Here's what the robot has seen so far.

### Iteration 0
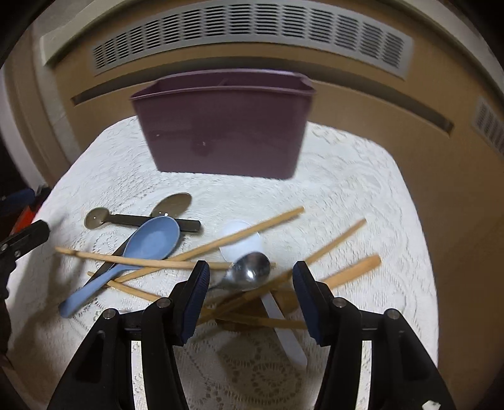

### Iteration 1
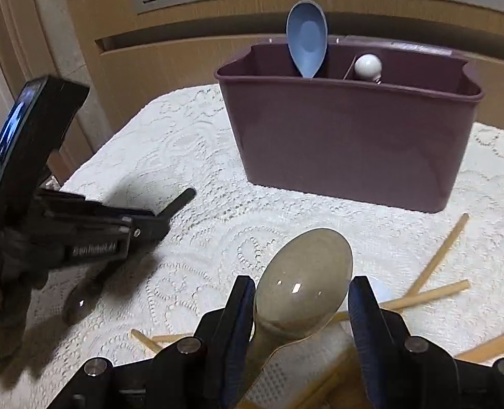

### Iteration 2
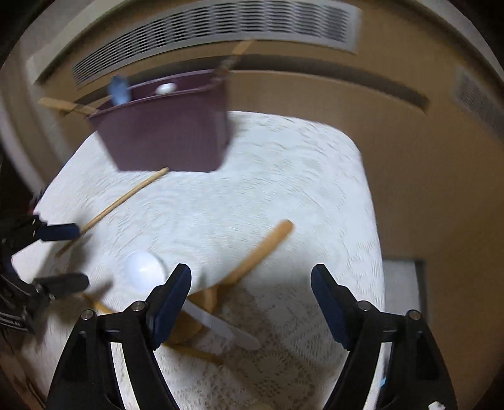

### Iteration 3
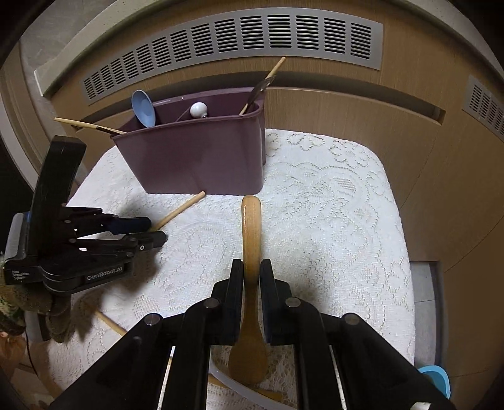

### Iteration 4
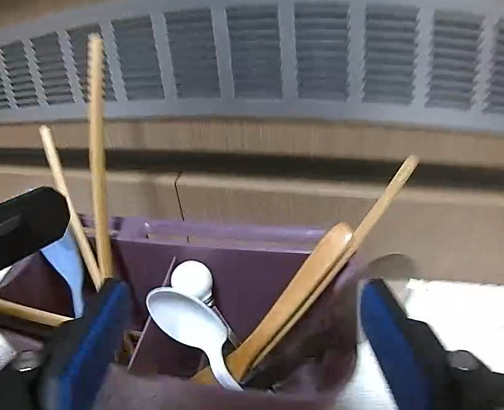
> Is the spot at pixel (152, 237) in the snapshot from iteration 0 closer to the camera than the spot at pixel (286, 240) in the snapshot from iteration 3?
yes
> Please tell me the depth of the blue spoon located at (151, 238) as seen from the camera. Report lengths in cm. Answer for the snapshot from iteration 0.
15.3 centimeters
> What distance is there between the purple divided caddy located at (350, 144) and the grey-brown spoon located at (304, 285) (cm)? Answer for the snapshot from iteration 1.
12.7 centimeters
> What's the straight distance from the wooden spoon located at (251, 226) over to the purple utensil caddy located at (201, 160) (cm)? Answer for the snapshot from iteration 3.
12.8 centimeters
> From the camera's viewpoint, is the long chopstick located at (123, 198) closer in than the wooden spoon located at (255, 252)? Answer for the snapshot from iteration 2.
no
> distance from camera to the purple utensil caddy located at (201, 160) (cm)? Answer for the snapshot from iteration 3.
20.1 centimeters
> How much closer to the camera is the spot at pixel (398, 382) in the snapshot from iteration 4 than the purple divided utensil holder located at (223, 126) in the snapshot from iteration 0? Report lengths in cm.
8.5 centimeters
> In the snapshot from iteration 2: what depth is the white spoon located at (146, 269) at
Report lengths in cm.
15.4 centimeters
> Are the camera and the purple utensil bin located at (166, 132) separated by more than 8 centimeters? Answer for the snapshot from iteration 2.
yes
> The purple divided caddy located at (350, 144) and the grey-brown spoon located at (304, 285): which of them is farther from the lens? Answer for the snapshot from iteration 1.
the purple divided caddy
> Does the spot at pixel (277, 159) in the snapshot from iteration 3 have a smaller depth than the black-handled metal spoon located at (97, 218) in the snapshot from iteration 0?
no
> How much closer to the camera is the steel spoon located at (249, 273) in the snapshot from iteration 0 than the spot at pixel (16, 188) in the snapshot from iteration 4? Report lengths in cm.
20.4 centimeters
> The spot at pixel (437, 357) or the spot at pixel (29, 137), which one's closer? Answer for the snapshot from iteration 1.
the spot at pixel (437, 357)
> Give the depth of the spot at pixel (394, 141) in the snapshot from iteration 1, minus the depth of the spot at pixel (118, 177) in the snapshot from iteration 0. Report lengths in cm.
-3.2 centimeters
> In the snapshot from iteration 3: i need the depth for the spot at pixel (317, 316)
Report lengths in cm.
6.7 centimeters
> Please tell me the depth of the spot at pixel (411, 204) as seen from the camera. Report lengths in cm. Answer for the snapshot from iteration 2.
36.1 centimeters
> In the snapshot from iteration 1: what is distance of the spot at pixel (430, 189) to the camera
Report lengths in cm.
20.7 centimeters
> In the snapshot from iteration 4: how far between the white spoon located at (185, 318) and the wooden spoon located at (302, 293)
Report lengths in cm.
5.4 centimeters
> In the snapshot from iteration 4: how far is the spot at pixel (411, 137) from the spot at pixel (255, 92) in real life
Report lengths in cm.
9.8 centimeters
